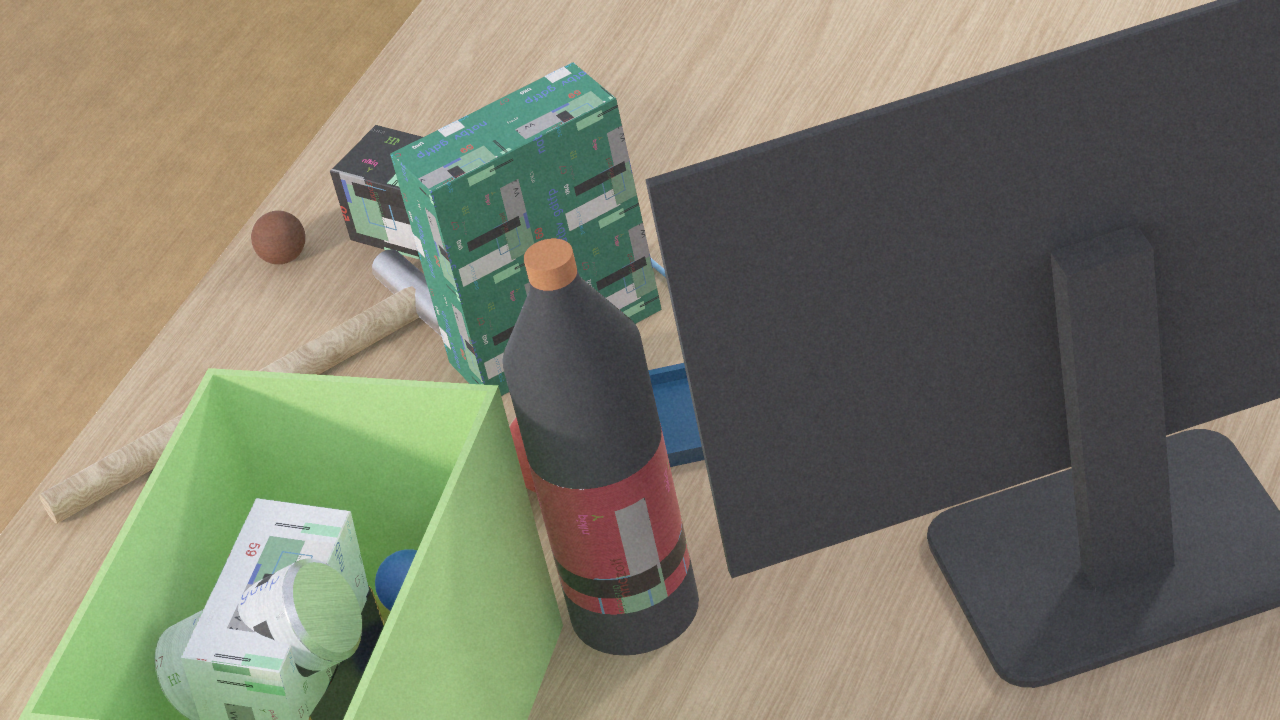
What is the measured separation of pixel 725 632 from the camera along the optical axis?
193.3cm

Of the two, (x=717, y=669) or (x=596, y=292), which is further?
(x=717, y=669)

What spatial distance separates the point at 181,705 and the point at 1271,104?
750 mm

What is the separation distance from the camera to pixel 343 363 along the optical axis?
7.244 ft

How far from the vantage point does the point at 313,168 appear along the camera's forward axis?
2.402 m

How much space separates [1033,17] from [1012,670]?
28.55 inches

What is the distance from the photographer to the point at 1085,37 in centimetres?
235.8

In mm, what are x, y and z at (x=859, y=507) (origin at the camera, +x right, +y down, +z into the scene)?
(137, 92, 1822)

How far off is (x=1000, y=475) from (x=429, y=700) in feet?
1.279

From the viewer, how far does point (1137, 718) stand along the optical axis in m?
1.819

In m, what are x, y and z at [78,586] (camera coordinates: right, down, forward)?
(-0.399, 0.161, 2.072)

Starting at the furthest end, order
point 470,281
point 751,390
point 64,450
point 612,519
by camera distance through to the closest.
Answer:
point 64,450 → point 470,281 → point 612,519 → point 751,390

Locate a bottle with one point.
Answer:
[598, 460]

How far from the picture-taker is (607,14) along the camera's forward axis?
2498mm

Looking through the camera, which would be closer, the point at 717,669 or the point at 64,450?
the point at 717,669

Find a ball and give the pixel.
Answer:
(278,237)

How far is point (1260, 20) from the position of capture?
1.673 meters

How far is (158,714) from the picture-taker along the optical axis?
5.995ft

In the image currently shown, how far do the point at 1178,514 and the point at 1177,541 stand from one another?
0.025 meters
